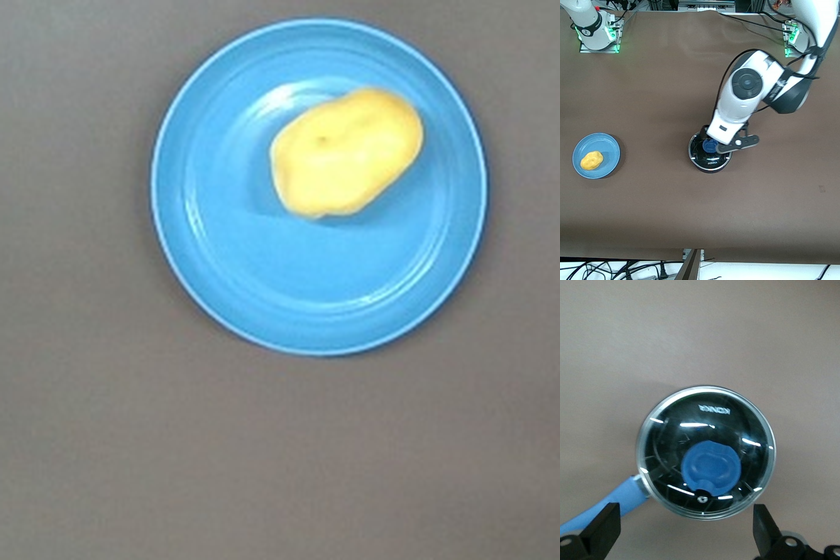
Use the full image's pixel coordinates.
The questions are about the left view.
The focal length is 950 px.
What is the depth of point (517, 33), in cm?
56.8
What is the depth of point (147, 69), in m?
0.570
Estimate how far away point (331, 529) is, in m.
0.621
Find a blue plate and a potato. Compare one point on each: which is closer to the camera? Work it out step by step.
Blue plate: at (220, 274), depth: about 58.1 cm
Potato: at (345, 155), depth: about 52.3 cm
Comparison: 52.3 < 58.1
Closer to the camera: potato
